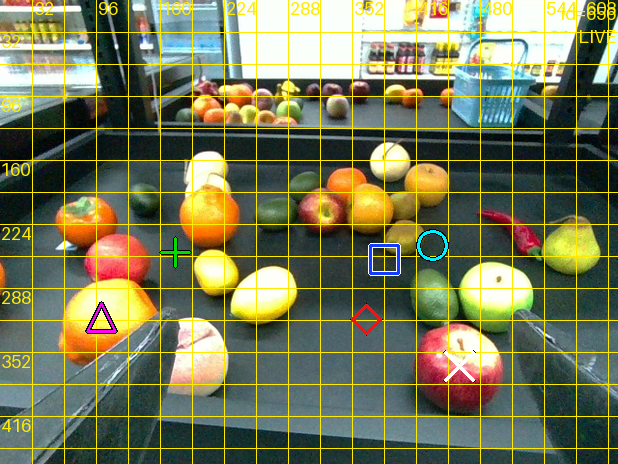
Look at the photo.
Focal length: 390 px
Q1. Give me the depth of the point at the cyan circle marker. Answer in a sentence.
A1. The range from the camera to the point at the cyan circle marker is 66.9 cm.

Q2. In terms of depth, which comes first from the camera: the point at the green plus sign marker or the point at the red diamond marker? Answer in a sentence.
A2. Of the two, the point at the green plus sign marker and the point at the red diamond marker, the one nearest the camera is the point at the red diamond marker.

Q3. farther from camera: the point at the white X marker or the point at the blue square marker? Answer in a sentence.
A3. In this photo, of the point at the white X marker and the point at the blue square marker, the more distant one is the point at the blue square marker.

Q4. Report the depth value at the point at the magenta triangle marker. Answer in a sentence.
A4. The point at the magenta triangle marker is at a depth of 39.4 cm.

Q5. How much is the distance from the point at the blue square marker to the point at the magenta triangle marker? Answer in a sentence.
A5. The point at the blue square marker and the point at the magenta triangle marker are 41.8 cm apart.

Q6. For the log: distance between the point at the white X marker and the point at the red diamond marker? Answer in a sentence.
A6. The point at the white X marker and the point at the red diamond marker sit about 16.7 cm from each other.

